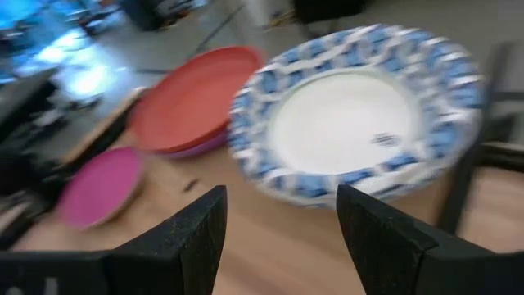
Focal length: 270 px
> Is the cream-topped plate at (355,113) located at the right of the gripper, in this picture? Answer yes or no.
Yes.
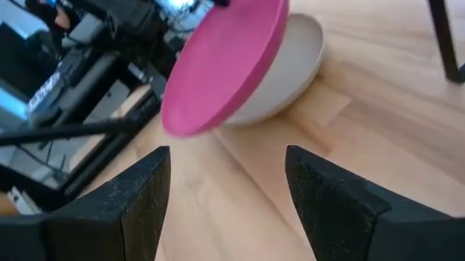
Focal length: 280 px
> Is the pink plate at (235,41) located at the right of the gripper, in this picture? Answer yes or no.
Yes.
